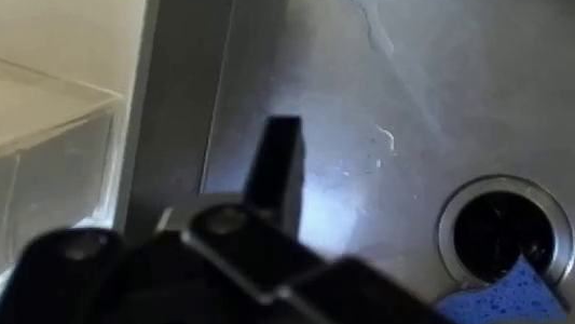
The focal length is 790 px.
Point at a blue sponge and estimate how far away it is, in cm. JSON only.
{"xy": [515, 299], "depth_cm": 69.0}
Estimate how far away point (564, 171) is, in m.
0.673
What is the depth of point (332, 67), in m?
0.701
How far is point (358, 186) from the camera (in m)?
0.714
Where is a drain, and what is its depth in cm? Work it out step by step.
Pixel: (505, 221)
Opposite edges: (437, 231), (569, 228)
Apparent size = sqrt((569 - 437)**2 + (231 - 228)**2) = 132 px
Physical size ~ 11.5 cm
Distance = focal length * physical size / apparent size = 790 * 11.5 / 132 = 68.8 cm
